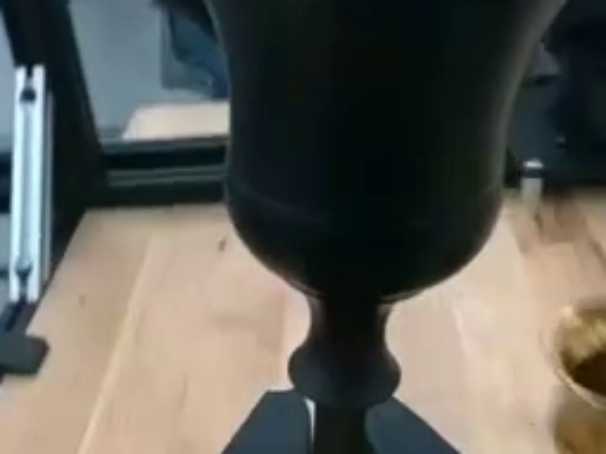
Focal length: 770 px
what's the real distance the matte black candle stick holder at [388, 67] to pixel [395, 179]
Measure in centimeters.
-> 1.1 centimeters
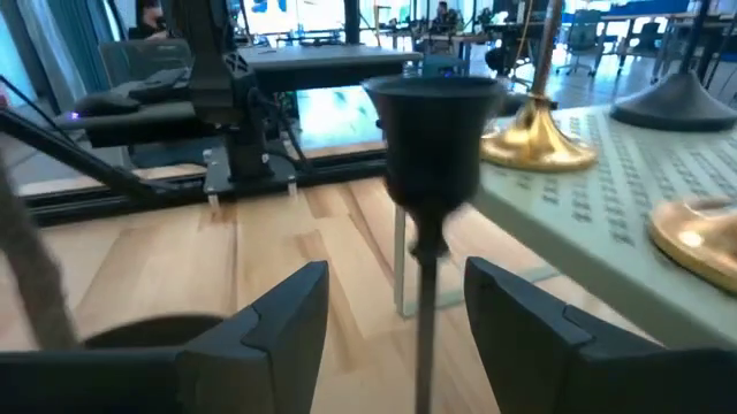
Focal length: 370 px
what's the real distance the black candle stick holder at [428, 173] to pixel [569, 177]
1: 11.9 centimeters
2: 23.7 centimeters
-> 1
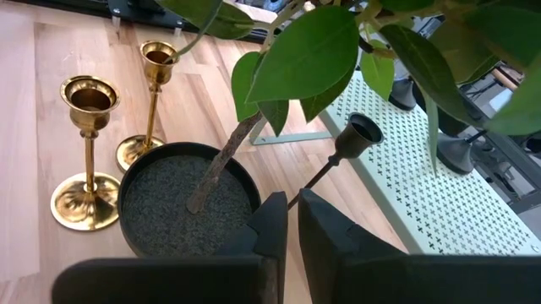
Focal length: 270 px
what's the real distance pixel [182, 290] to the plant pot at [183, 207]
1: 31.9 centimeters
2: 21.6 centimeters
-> 2
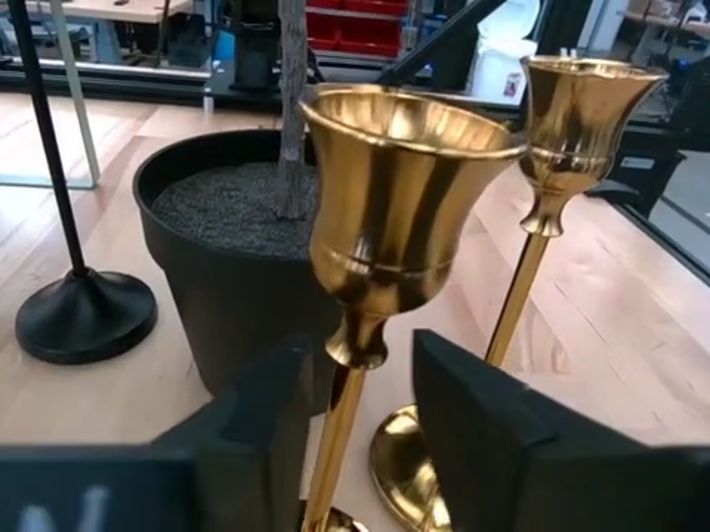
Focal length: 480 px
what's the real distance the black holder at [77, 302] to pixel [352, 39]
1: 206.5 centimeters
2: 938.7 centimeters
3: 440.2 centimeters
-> 3
